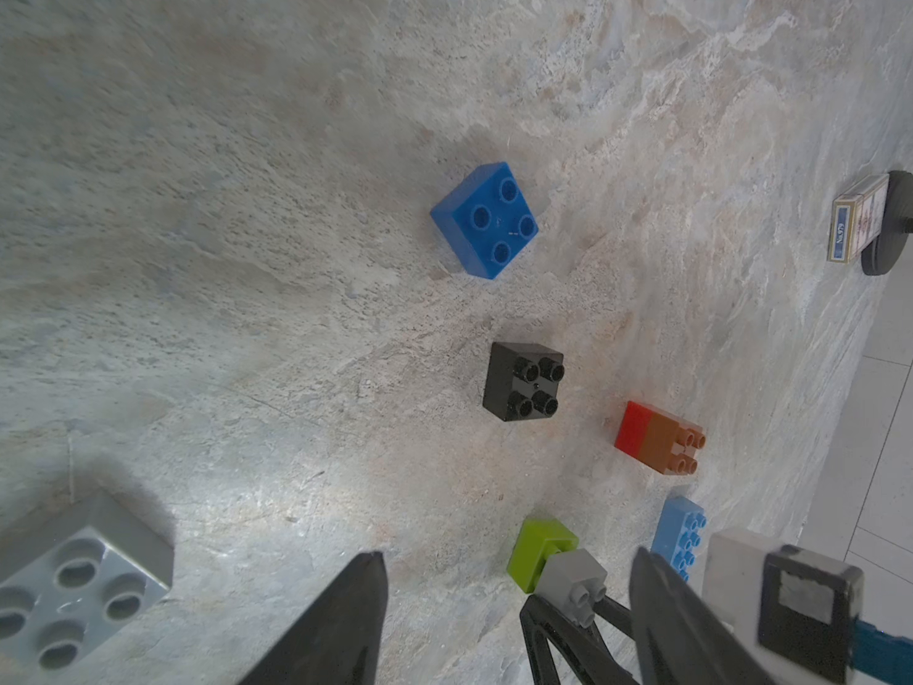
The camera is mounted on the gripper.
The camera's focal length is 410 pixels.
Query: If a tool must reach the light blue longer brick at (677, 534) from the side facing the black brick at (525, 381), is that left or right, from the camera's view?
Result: Left.
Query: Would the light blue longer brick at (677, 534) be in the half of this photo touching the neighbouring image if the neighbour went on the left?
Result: No.
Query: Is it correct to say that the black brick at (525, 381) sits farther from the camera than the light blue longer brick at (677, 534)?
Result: No.
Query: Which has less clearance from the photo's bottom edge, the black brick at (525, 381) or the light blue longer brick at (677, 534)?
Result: The light blue longer brick.
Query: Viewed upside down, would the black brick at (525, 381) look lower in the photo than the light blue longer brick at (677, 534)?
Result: Yes.
